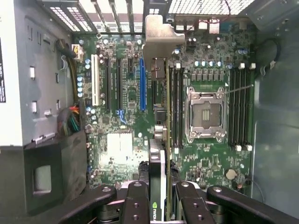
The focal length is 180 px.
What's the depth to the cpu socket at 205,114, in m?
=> I'd estimate 0.336 m.
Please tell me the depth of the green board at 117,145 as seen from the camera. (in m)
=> Depth: 0.331 m.
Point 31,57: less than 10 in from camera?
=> Yes.
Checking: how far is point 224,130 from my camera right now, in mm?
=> 340 mm from the camera.
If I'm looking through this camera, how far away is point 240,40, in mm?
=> 330 mm from the camera.
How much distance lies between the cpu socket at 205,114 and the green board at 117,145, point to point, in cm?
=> Estimated: 17.0 cm.
